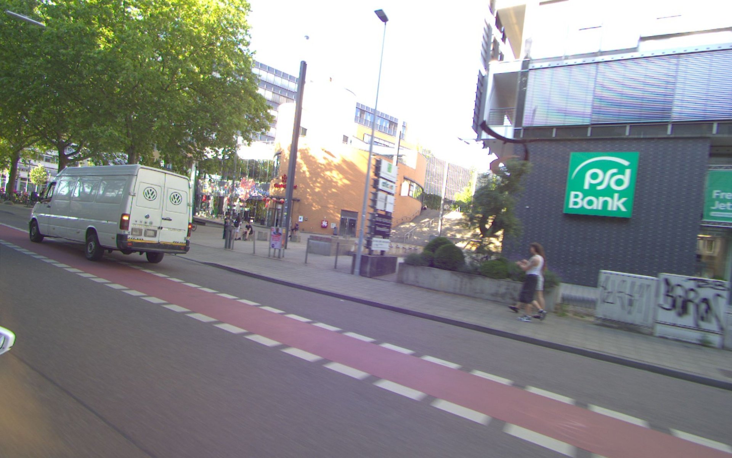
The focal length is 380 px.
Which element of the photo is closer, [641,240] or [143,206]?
[143,206]

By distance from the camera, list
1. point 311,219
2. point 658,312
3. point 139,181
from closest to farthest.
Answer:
point 658,312 → point 139,181 → point 311,219

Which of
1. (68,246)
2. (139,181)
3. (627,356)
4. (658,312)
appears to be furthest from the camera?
(68,246)

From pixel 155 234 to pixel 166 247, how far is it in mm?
401

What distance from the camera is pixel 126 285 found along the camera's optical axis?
25.1 feet

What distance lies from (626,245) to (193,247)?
16.5 m

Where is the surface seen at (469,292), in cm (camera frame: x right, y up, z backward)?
(303, -152, -1122)

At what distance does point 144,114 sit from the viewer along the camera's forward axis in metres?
21.1

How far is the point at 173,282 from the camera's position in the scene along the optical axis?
8862 mm

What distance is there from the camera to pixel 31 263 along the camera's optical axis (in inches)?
341

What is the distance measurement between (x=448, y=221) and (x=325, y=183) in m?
20.7

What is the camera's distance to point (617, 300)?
8.96m

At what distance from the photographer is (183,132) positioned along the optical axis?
91.0 ft

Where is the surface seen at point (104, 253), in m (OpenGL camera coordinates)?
(-6.84, -0.37, -9.78)

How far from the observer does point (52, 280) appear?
718 centimetres

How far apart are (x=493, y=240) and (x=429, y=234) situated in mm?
38087

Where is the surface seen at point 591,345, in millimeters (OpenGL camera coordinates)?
(4342, -1987, -7315)

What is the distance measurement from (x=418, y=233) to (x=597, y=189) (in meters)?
32.1

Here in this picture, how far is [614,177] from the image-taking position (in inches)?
618

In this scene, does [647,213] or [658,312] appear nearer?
[658,312]

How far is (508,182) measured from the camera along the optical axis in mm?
10851

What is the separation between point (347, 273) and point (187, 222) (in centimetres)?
560

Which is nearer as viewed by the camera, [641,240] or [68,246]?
[68,246]
